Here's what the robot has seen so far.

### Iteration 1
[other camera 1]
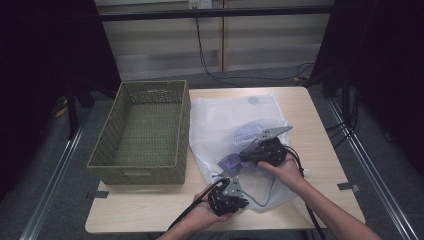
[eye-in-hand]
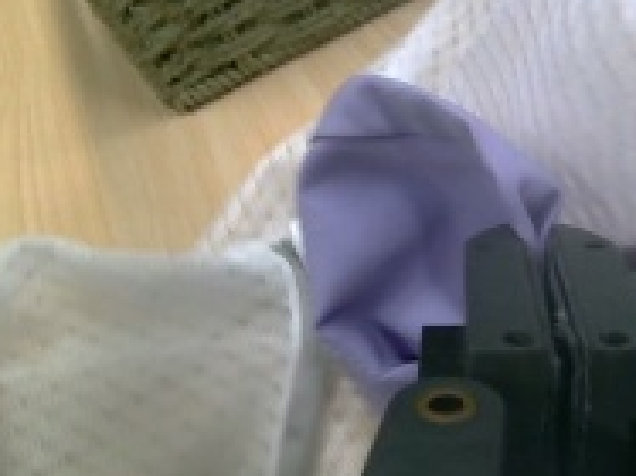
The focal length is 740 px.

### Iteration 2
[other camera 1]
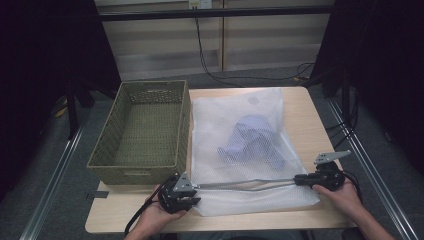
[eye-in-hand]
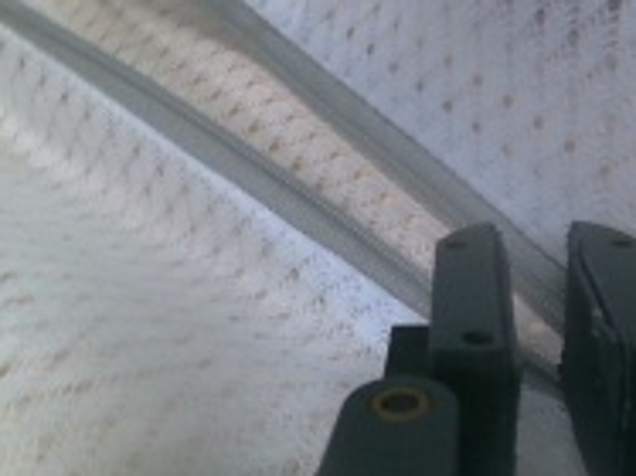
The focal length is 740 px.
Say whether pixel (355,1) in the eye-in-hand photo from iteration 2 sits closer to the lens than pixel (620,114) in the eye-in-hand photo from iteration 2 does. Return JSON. {"result": false}
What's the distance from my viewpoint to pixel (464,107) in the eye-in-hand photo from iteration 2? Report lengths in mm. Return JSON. {"result_mm": 139}
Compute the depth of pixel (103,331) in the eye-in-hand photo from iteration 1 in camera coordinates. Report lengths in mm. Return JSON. {"result_mm": 202}
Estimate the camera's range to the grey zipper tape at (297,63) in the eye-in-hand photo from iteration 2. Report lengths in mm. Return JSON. {"result_mm": 169}
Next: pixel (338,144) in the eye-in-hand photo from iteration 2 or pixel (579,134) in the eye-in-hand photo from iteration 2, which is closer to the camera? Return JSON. {"result": "pixel (579,134) in the eye-in-hand photo from iteration 2"}
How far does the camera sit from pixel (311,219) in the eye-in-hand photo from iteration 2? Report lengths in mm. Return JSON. {"result_mm": 155}
